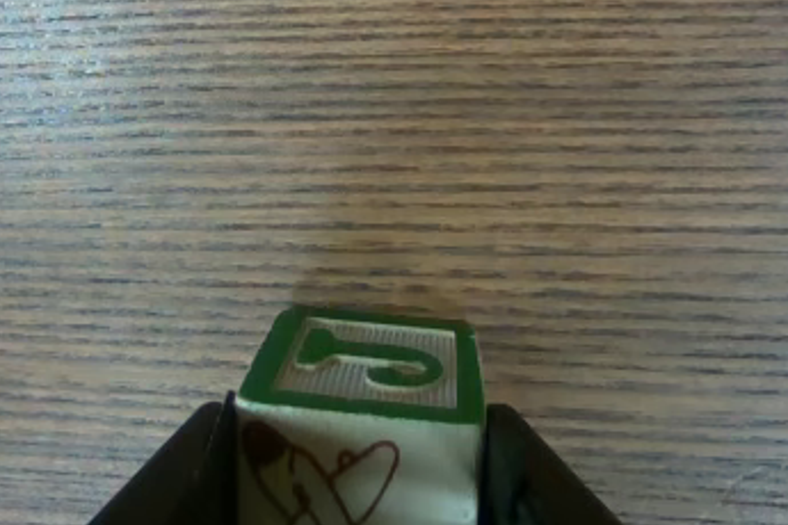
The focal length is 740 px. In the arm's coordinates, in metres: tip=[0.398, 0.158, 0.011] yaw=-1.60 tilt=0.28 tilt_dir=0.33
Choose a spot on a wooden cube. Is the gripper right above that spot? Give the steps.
Wooden cube: at (364, 441)
Where the gripper would land: (357, 438)
Gap right in the image ≈ 0.001 m
Gap up in the image ≈ 0.004 m
Image right, in the arm's axes = (cos(yaw), sin(yaw)) = (cos(-1.60), sin(-1.60)) = (-0.029, -1.000)
Image up, in the arm's axes = (-sin(yaw), cos(yaw)) = (1.000, -0.029)
Move = gap right * image right + gap up * image up = 0.001 * (-0.029, -1.000) + 0.004 * (1.000, -0.029) = (0.004, -0.001) m
Goal = tip + move = (0.398, 0.158) + (0.004, -0.001) = (0.402, 0.157) m
Length of the move = sqrt(0.004^2 + (-0.001)^2) = 0.004 m
Lined up (within 0.02 m)? 0.004 < 0.02, so yes
